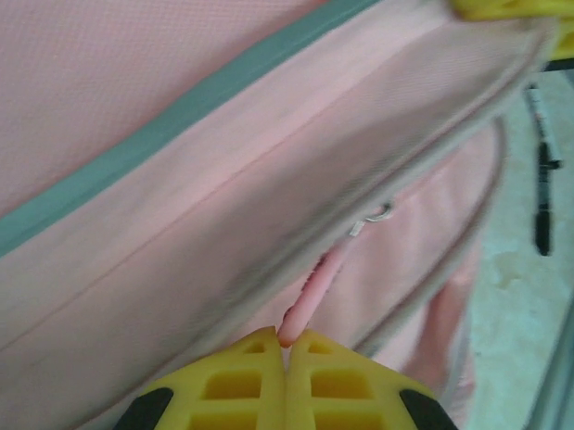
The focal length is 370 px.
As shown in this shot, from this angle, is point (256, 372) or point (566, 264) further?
point (566, 264)

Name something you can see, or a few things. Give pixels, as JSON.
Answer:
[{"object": "pale strip", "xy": [214, 126]}]

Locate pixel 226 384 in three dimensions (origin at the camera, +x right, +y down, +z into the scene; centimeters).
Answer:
(-1.2, 3.4, 7.3)

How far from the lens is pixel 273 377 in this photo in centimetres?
6.8

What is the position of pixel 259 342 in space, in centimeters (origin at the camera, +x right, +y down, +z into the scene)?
(-0.6, 3.0, 8.5)

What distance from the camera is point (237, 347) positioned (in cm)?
8.0

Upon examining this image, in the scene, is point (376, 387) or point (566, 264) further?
point (566, 264)

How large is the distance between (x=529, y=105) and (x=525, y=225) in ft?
0.565

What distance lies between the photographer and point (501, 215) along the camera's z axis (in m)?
0.332

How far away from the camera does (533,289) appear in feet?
1.042

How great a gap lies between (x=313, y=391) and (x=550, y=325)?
0.332 m

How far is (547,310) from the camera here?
1.039ft

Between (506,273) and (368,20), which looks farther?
(506,273)

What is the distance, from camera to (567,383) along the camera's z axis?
296 millimetres

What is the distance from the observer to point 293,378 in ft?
0.223

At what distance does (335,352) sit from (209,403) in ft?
0.098

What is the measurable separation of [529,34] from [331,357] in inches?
4.36

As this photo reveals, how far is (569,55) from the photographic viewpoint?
0.400 feet
